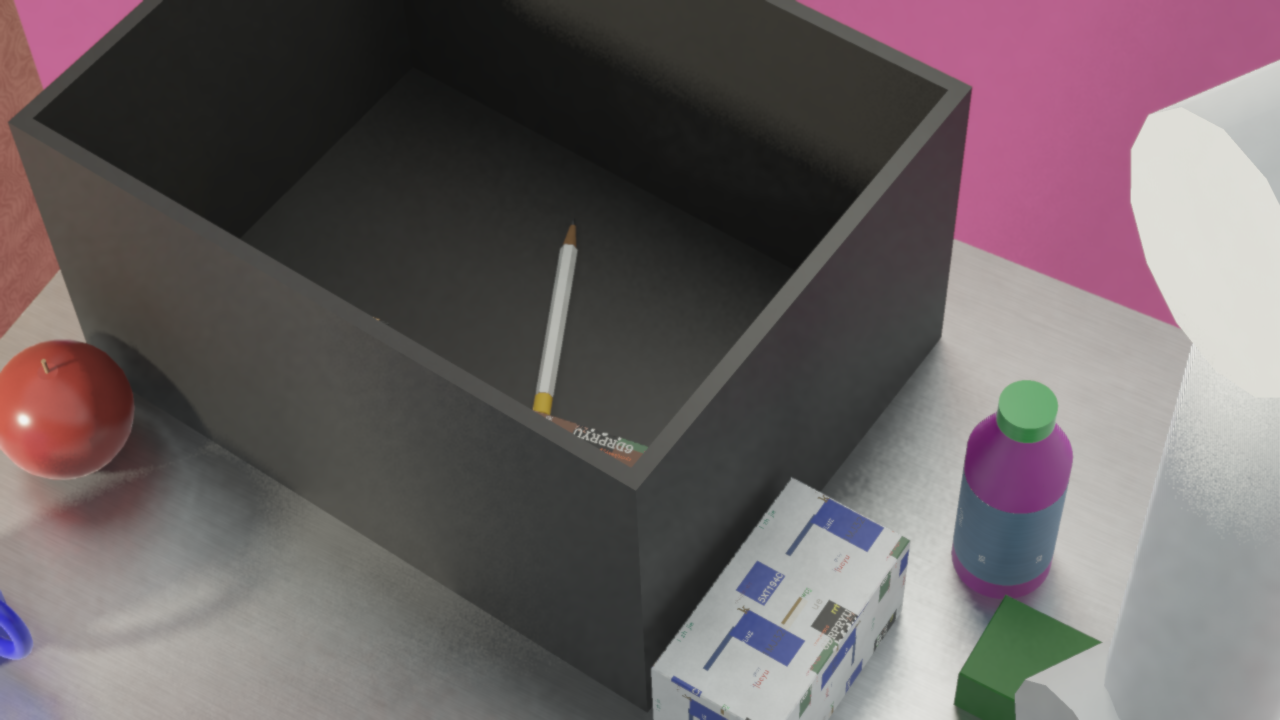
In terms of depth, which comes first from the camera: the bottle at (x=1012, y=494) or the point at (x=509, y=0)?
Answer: The bottle at (x=1012, y=494)
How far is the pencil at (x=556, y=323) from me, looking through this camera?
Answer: 1.45 meters
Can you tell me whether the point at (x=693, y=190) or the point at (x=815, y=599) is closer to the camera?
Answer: The point at (x=815, y=599)
